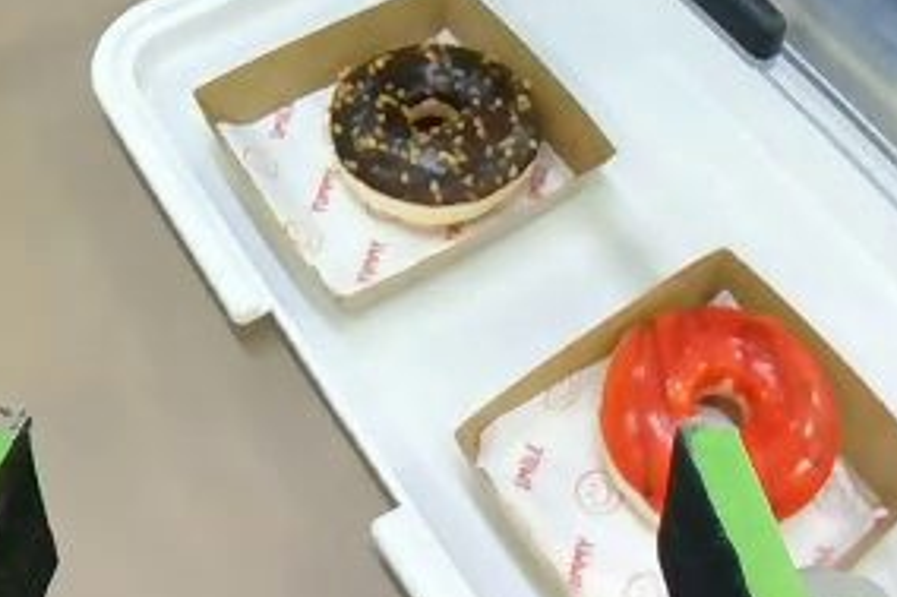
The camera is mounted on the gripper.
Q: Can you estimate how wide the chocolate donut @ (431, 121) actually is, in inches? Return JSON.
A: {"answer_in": 3.5}
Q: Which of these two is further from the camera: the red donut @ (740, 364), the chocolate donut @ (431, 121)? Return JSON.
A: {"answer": "chocolate donut"}
